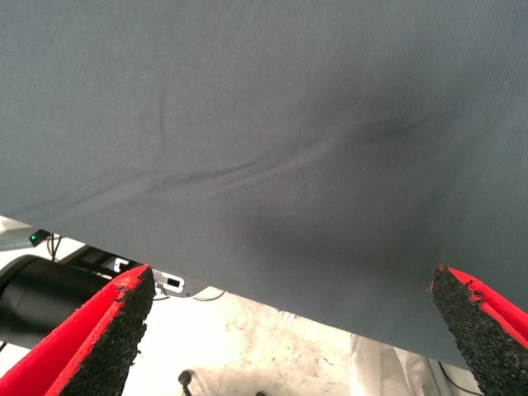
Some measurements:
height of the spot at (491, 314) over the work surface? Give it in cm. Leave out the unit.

9.1

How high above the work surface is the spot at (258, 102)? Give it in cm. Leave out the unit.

0.0

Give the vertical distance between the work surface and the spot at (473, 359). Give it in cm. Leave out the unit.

9.3

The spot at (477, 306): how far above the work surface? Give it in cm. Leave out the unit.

8.7

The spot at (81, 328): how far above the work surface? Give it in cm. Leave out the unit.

10.6

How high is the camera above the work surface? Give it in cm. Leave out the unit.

15.1

